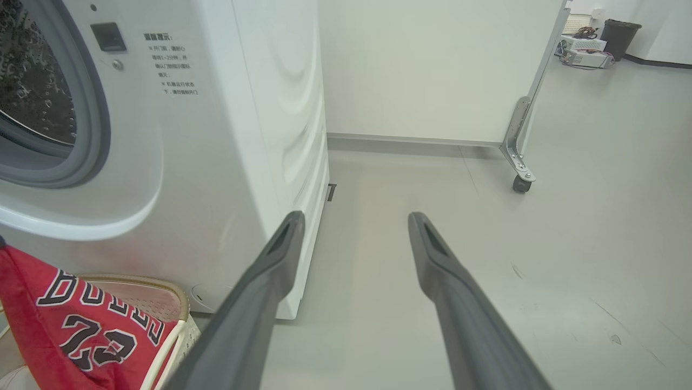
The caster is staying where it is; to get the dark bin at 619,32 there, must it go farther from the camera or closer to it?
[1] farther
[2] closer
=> [2] closer
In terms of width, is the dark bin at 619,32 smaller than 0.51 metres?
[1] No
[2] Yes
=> [2] Yes
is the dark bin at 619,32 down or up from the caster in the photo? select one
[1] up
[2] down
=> [1] up
